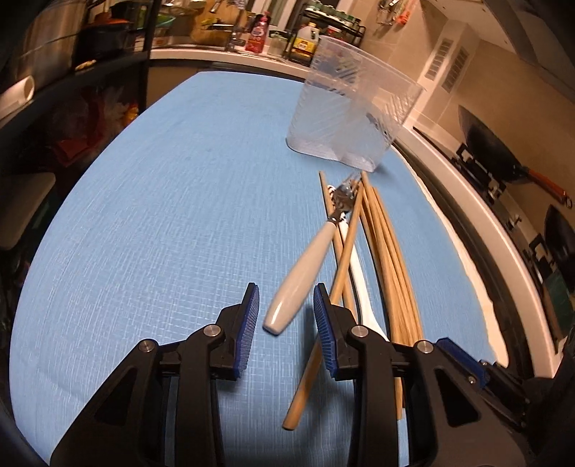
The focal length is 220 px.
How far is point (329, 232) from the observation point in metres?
0.166

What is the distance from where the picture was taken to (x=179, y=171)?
0.588ft

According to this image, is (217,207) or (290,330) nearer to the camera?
(290,330)

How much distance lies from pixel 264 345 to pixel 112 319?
8.9cm

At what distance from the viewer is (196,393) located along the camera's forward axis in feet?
0.149

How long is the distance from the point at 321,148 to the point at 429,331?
0.242 m

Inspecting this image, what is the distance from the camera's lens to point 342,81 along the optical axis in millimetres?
203

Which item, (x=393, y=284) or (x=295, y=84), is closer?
(x=393, y=284)

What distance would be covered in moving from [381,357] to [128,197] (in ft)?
0.631

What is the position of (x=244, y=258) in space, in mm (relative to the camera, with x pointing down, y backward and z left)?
(16, -144, 29)

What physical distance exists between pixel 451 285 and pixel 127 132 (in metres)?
0.426

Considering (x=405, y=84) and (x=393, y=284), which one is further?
(x=405, y=84)

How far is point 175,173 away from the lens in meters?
0.177

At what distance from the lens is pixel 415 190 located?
325 millimetres

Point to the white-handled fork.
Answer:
[302, 273]

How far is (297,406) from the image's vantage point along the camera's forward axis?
0.088 m

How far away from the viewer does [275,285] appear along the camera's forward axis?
13.8 cm

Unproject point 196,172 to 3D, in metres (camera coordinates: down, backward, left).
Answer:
(-0.056, -0.185, 0.084)
